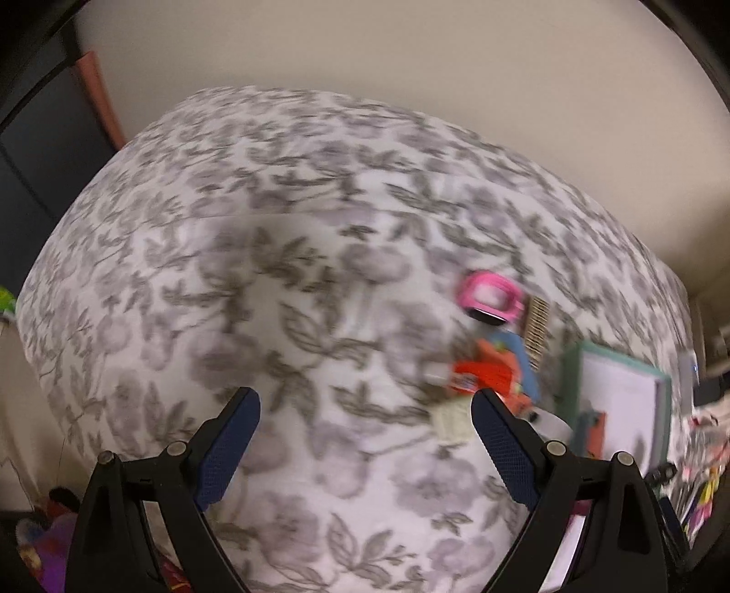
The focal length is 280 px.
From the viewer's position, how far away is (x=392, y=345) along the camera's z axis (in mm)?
232

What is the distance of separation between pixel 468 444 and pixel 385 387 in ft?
0.284

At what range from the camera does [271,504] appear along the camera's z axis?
0.579 feet

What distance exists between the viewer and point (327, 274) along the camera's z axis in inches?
10.04

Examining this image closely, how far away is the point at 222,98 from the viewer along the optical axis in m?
0.409

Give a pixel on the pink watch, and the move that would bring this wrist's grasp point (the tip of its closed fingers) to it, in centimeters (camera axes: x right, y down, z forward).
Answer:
[491,297], offset (12.5, -5.1, 12.3)

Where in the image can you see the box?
[616, 402]

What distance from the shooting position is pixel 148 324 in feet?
0.739

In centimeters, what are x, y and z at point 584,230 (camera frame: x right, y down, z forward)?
(32.4, -12.2, 30.3)

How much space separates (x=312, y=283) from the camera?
250 mm

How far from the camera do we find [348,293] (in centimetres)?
24.8

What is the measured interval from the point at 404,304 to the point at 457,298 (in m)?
0.052

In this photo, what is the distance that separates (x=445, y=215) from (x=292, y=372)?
22.7 cm

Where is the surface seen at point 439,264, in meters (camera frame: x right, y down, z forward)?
(0.074, -0.048, 0.265)

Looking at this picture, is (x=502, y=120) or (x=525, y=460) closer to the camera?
(x=525, y=460)

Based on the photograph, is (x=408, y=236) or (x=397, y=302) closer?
(x=397, y=302)

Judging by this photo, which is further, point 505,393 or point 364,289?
point 364,289

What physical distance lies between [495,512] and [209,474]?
0.234m

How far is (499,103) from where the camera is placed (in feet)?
1.011
